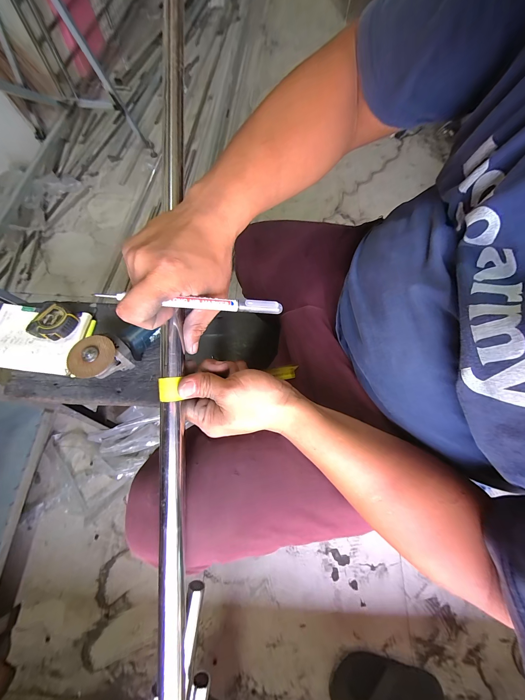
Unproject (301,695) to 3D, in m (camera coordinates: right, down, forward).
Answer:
(0.101, 0.903, 0.655)

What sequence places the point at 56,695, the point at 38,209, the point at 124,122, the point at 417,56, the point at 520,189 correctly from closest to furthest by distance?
the point at 520,189 < the point at 417,56 < the point at 56,695 < the point at 38,209 < the point at 124,122

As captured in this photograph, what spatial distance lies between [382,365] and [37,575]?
1090 millimetres

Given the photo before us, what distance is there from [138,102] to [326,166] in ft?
6.659

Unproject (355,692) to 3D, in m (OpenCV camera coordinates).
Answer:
(0.237, 0.872, 0.639)

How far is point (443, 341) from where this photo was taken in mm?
235

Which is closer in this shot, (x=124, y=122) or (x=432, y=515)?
(x=432, y=515)

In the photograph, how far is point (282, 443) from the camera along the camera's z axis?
0.978ft

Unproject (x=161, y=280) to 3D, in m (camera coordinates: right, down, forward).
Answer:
(-0.080, -0.055, 0.199)

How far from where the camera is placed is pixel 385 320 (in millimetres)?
275

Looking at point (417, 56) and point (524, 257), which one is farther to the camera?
point (417, 56)

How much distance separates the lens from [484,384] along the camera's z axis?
7.46 inches

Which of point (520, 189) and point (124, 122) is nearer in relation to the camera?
point (520, 189)

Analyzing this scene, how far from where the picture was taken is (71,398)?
21.42 inches

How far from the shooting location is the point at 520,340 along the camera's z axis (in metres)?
0.163

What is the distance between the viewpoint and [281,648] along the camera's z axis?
2.272 feet

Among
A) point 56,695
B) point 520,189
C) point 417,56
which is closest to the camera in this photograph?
point 520,189

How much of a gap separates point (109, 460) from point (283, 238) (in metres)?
0.835

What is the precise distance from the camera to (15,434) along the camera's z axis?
0.749m

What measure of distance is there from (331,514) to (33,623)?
971 millimetres

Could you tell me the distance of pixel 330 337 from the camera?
0.401 m

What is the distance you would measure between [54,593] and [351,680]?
0.838m

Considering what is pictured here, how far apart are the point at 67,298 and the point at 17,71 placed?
99.3 cm
